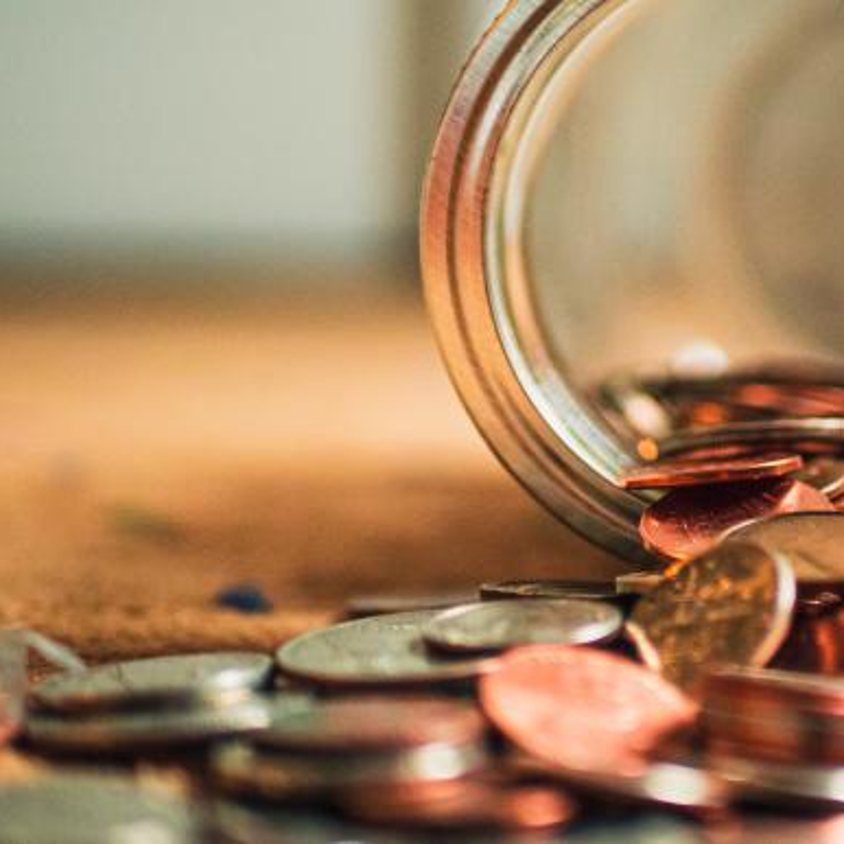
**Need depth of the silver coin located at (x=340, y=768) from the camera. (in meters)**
0.190

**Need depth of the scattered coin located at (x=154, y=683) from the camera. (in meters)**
0.210

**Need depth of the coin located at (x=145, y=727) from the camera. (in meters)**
0.203

